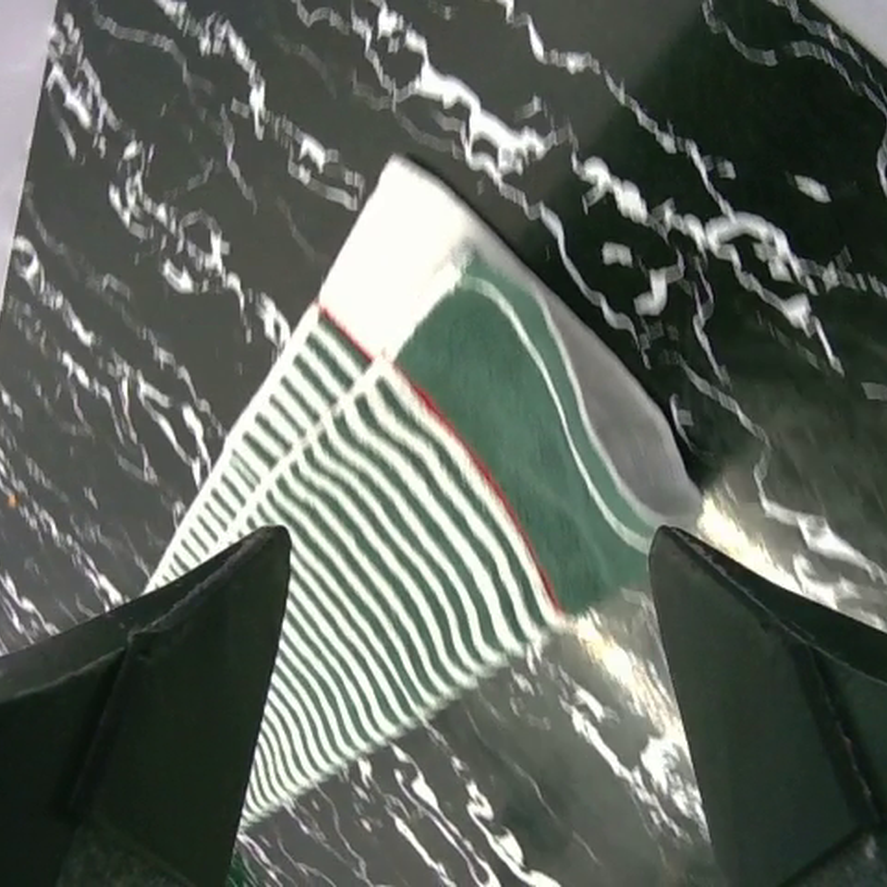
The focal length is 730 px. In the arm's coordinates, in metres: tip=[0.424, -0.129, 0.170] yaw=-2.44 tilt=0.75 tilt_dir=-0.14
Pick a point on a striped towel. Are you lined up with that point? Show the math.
Striped towel: pixel (422, 442)
Going straight down, the gripper lands at: (687, 385)
Gap right in the image ~ -0.118 m
Gap up in the image ~ -0.040 m
Image right, in the arm's axes = (cos(yaw), sin(yaw)) = (cos(-2.44), sin(-2.44)) = (-0.764, -0.645)
Image up, in the arm's axes = (-sin(yaw), cos(yaw)) = (0.645, -0.764)
Move = gap right * image right + gap up * image up = -0.118 * (-0.764, -0.645) + (-0.040) * (0.645, -0.764) = (0.064, 0.107) m
New position = tip + move = (0.424, -0.129) + (0.064, 0.107) = (0.488, -0.022) m
Distance to move = sqrt(0.064**2 + 0.107**2) = 0.125 m
Lined up (within 0.02 m)? 0.125 >= 0.02, so no
